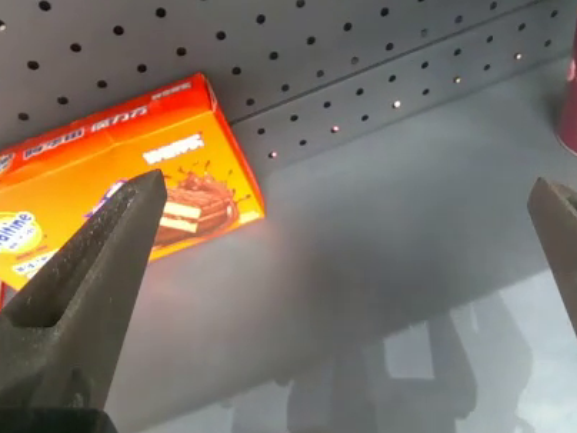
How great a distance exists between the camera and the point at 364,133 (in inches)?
13.76

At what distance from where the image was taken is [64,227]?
286 millimetres

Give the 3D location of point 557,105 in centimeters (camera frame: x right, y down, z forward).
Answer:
(19.2, -7.9, 32.5)

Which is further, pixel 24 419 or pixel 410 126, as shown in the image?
pixel 410 126

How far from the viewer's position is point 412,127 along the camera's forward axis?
0.34 m

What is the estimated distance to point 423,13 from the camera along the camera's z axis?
299 millimetres

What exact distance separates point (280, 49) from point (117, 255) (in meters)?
0.22

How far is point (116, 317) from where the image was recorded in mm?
100

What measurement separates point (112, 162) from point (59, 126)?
47 millimetres

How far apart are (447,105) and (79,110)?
250 millimetres

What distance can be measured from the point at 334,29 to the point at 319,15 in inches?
0.58

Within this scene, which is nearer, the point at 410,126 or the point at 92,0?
the point at 92,0

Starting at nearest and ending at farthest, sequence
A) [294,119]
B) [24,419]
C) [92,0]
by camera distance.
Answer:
[24,419] < [92,0] < [294,119]

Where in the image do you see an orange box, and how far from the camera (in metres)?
(103, 169), 0.263 metres

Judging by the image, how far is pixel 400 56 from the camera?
315 millimetres

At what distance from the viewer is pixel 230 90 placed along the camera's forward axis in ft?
0.97

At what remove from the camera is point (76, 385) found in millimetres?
82

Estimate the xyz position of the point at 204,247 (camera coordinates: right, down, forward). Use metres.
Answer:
(-0.055, 0.021, 0.319)
